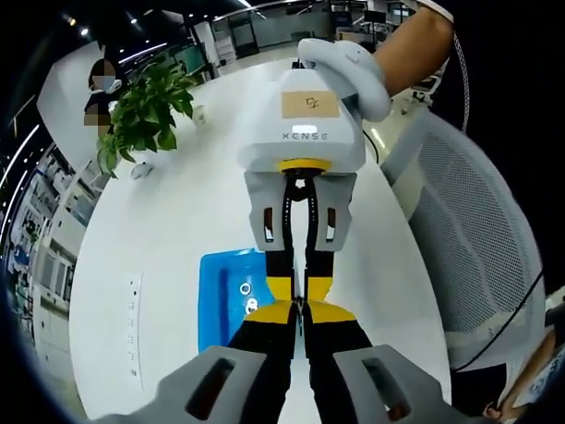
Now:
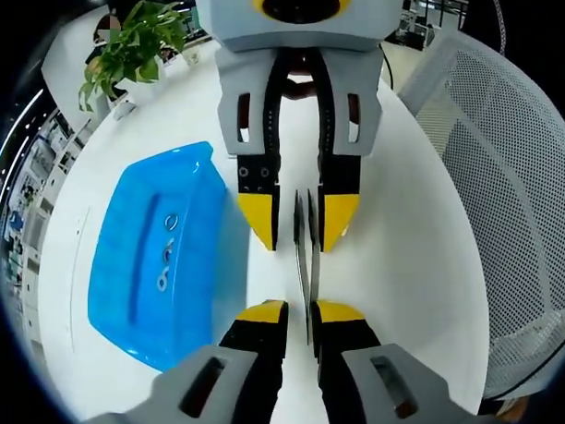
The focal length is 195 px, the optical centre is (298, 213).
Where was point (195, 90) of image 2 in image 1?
[216, 163]
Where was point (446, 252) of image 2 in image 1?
[408, 286]
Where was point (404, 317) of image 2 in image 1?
[385, 322]
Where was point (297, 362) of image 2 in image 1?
hidden
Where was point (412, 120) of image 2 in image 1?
[389, 191]
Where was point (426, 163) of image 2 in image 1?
[398, 230]
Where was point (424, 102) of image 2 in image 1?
[401, 170]
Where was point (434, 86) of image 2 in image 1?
[408, 158]
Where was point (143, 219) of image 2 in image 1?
[220, 287]
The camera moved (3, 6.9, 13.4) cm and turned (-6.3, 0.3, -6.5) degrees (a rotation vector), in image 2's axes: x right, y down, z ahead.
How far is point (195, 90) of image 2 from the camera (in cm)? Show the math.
Same point in image 1: (216, 163)
Lens distortion: too large to triangulate
Estimated depth ≈ 33.1 cm
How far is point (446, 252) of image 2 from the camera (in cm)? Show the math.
Same point in image 1: (408, 286)
Lens distortion: too large to triangulate
Estimated depth ≈ 12.7 cm
